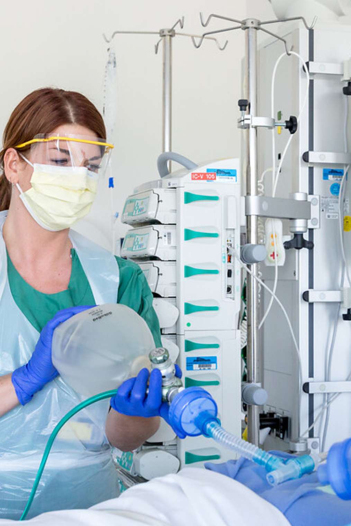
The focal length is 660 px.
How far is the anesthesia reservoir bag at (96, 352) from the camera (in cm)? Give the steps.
Endpoints: (58, 373), (146, 322)
Actual size ≈ 21.4 cm
Size in the image = √((146 − 58)² + (373 − 322)²) = 102 px
Depth = focal length × actual size ÷ size in the image = 660 × 21.4 ÷ 102 = 138.5 cm
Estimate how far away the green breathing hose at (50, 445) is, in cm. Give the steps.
Endpoints: (114, 389), (20, 519)
Actual size ≈ 32.9 cm
Size in the image = √((114 − 20)² + (519 − 389)²) = 160 px
Depth = focal length × actual size ÷ size in the image = 660 × 32.9 ÷ 160 = 135.7 cm
